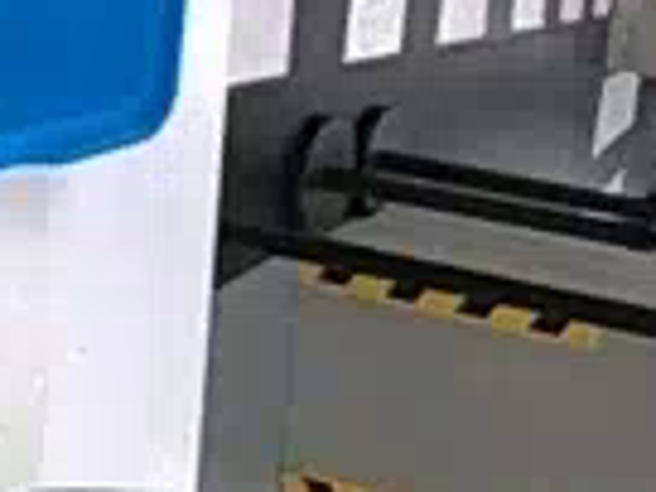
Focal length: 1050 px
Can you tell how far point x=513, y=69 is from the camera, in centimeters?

About 437.6cm.

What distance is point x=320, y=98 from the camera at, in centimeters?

About 268.1cm.

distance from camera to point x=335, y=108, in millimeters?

About 2775mm.

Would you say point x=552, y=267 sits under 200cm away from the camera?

No.

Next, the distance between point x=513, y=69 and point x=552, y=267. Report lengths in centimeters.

About 182.5cm.

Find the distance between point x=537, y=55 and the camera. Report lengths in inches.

About 187.4in.

